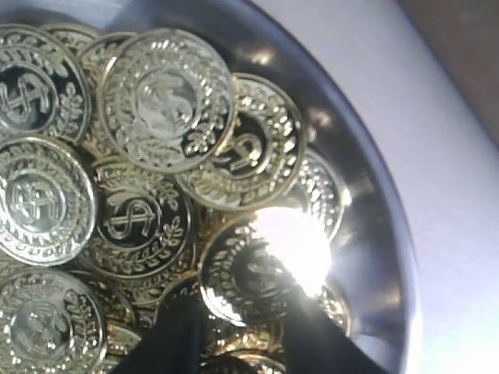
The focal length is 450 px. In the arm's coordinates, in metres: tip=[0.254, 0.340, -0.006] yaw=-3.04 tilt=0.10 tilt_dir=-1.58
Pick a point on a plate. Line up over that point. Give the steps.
Plate: at (378, 238)
Spot straight below the gripper: (244, 330)
Gap right in the picture ≈ 0.032 m
Gap up in the picture ≈ 0.027 m
Picture right, in the arm's axes = (cos(yaw), sin(yaw)) = (cos(-3.04), sin(-3.04)) = (-0.995, -0.101)
Picture up, in the arm's axes = (-sin(yaw), cos(yaw)) = (0.101, -0.995)
Move = gap right × picture right + gap up × picture up = 0.032 × (-0.995, -0.101) + 0.027 × (0.101, -0.995) = (-0.029, -0.030) m
New position = tip + move = (0.254, 0.340) + (-0.029, -0.030) = (0.225, 0.310) m
Distance to move = √((-0.029)² + (-0.030)²) = 0.042 m
Lined up to begin with (within 0.02 m)? 0.042 ≥ 0.02, so no
